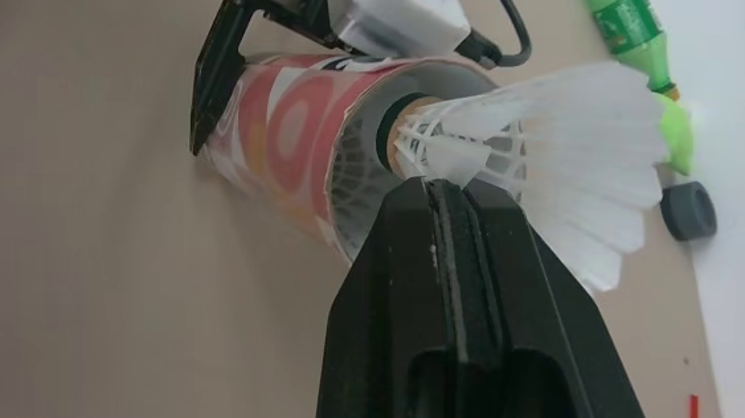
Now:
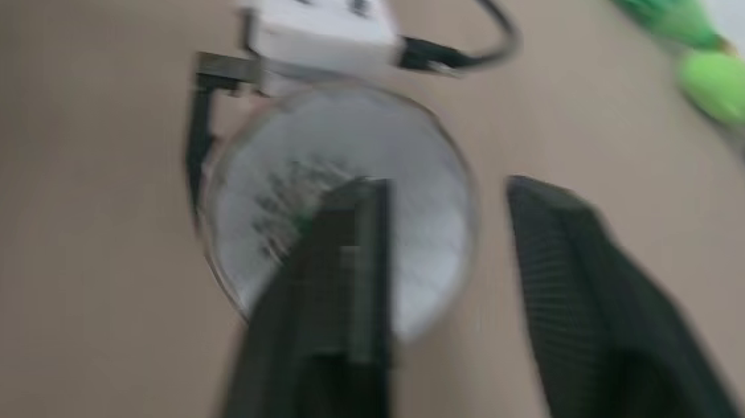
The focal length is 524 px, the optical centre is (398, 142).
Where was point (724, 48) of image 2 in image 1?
[671, 94]
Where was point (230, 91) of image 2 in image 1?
[264, 13]
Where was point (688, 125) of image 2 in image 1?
hidden
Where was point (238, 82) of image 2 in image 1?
[278, 12]
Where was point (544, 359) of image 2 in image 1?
on the gripper
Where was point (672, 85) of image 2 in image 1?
hidden
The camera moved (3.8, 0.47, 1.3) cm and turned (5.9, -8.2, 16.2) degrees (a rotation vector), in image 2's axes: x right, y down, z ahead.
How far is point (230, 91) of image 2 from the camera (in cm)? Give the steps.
In image 1: (264, 13)
Lens distortion: small
Without the rotation = (264, 13) rotated by (-5.9, 8.2, -16.2) degrees = (321, 101)
Disparity in x = 321 - 230 = 91 px
Pixels from centre = 321 - 398 = -77 px
Depth = (focal length · move right - pixels from centre · move ahead) / disparity = (524 · 3.8 - (-77) · 1.3) / 91 = (1991.2 - (-100.1)) / 91 = 2091.3 / 91 = 23.0 cm
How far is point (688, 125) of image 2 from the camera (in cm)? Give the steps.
In image 1: hidden, so can't triangulate
Estimated depth ≈ 50.5 cm
